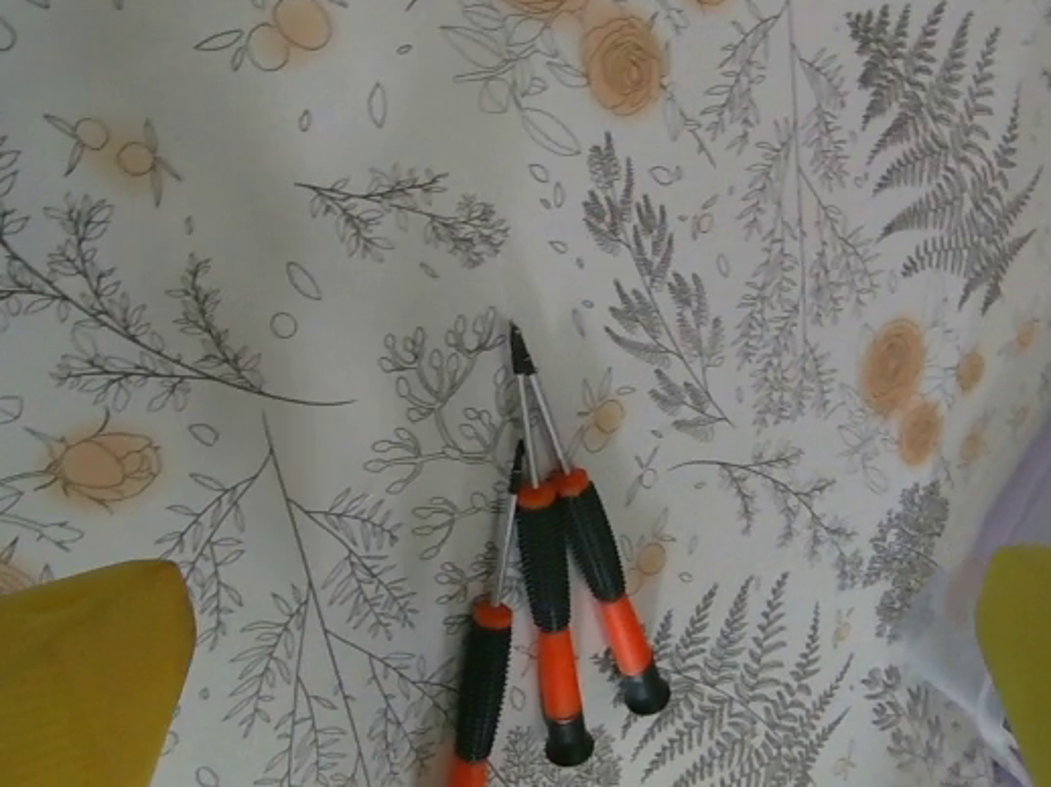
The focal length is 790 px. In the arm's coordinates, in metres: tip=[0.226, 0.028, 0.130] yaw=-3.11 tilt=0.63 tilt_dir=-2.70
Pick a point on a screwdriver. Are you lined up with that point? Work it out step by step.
Screwdriver: pixel (646, 692)
Going straight down, the gripper lands at: (307, 365)
Offset right in the picture ≈ 0.094 m
Offset up in the picture ≈ -0.126 m
Picture right, in the arm's axes = (cos(yaw), sin(yaw)) = (cos(-3.11), sin(-3.11)) = (-1.000, -0.032)
Picture up, in the arm's axes = (-sin(yaw), cos(yaw)) = (0.032, -1.000)
Move = offset right × picture right + offset up × picture up = 0.094 × (-1.000, -0.032) + (-0.126) × (0.032, -1.000) = (-0.098, 0.123) m
Goal = tip + move = (0.226, 0.028) + (-0.098, 0.123) = (0.128, 0.151) m
Distance to move = √((-0.098)² + 0.123²) = 0.157 m
Lined up (within 0.02 m)? 0.157 ≥ 0.02, so no
